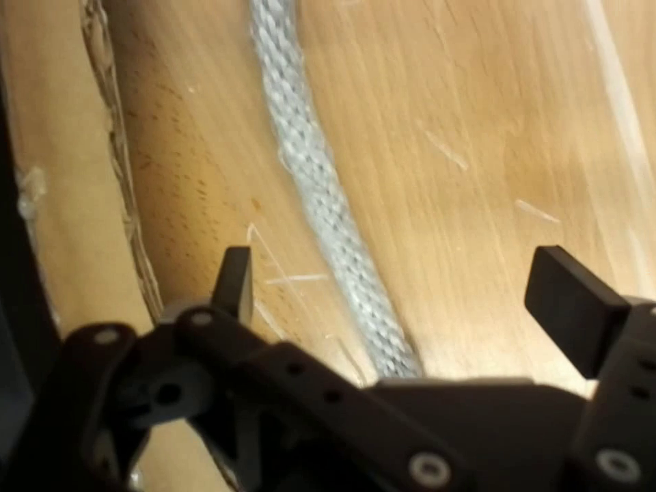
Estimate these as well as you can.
Query: Point column 95, row 80 is how far from the camera?
Result: About 149mm.
Query: Does the gap between the lens and point column 2, row 41 exceed 60mm?
Result: Yes.
Query: Which one's further back, point column 467, row 436 or point column 218, row 469?
Result: Point column 218, row 469.
Query: What distance is point column 497, row 270 from the camera at?
Result: About 207mm.
Query: Is it point column 267, row 111 or point column 274, row 368 that's farther from the camera?
Result: Point column 267, row 111.
